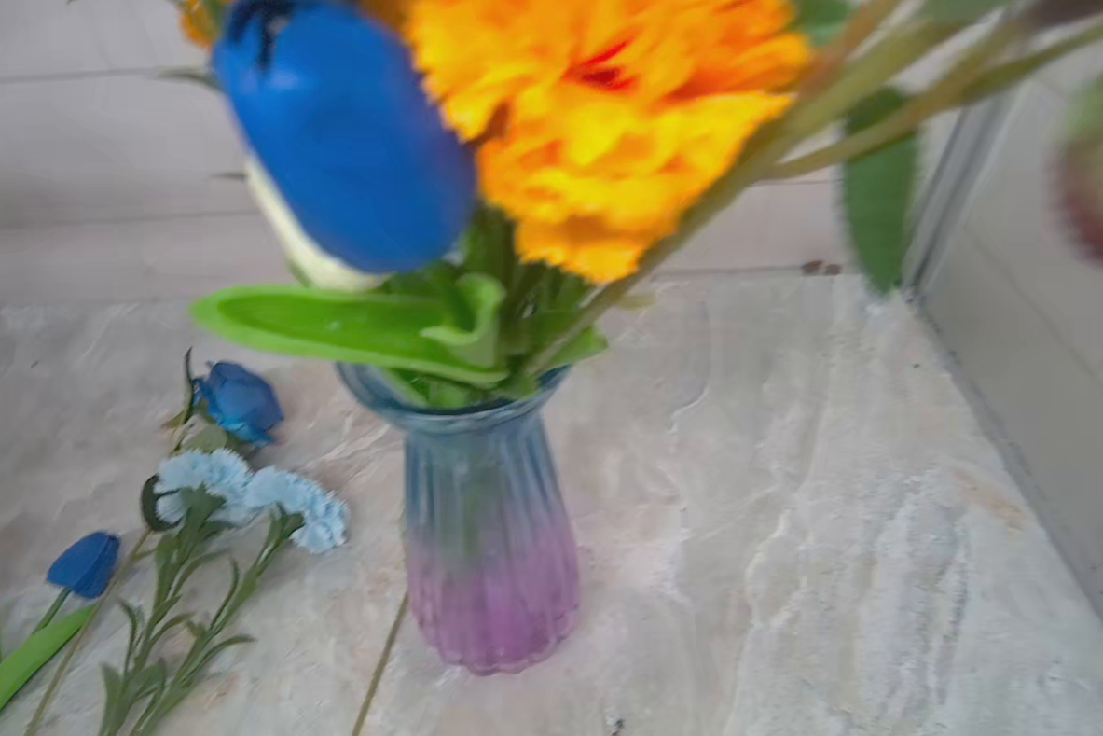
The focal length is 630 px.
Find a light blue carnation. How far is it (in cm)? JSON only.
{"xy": [277, 487], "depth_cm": 42.3}
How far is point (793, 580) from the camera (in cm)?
41.3
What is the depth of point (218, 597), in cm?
42.6
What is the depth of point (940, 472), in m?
0.464
